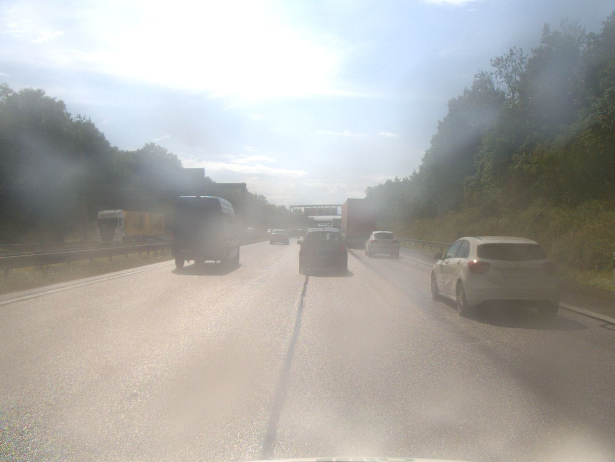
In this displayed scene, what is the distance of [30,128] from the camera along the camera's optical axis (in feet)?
250

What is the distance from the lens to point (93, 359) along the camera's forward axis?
24.9 feet

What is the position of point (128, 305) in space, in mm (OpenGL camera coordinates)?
(-3584, -1413, -12576)

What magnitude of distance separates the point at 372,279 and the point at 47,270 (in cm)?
979

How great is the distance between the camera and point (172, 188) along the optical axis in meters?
75.4

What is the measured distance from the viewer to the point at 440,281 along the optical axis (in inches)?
533

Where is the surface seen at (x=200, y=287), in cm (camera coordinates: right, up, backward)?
(-284, -143, -1669)

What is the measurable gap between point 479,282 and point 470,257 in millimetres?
450

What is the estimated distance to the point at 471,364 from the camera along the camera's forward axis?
7.17 m

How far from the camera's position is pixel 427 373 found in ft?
22.1

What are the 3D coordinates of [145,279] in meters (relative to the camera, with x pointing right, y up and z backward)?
(-4.84, -1.38, -18.85)

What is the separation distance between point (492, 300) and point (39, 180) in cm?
6472

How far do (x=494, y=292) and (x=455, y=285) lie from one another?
1712mm

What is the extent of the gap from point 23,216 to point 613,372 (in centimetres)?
7883

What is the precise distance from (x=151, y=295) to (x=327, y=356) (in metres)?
7.97

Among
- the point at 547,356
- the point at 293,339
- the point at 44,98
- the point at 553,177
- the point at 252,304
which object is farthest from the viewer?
the point at 44,98

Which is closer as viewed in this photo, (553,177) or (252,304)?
(252,304)

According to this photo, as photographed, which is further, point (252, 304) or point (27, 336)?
point (252, 304)

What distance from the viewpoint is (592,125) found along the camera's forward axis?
98.2 feet

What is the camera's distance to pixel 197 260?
22.3 meters

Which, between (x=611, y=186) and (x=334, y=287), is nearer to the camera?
(x=334, y=287)

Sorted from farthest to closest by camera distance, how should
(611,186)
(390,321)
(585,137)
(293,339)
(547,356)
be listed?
(611,186) > (585,137) > (390,321) > (293,339) > (547,356)

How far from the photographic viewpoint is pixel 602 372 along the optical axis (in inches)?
266
